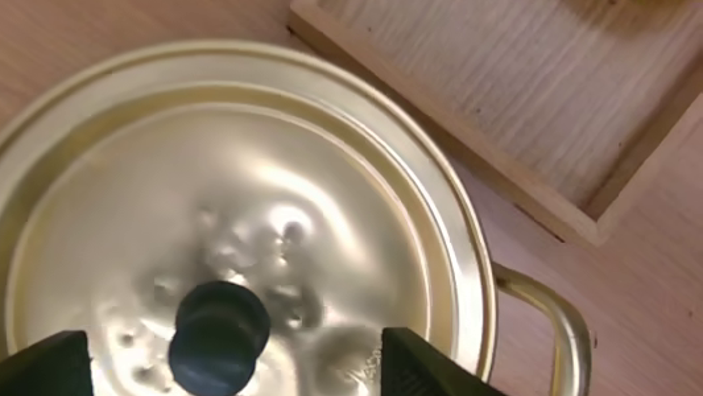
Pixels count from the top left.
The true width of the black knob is 2.4 centimetres.
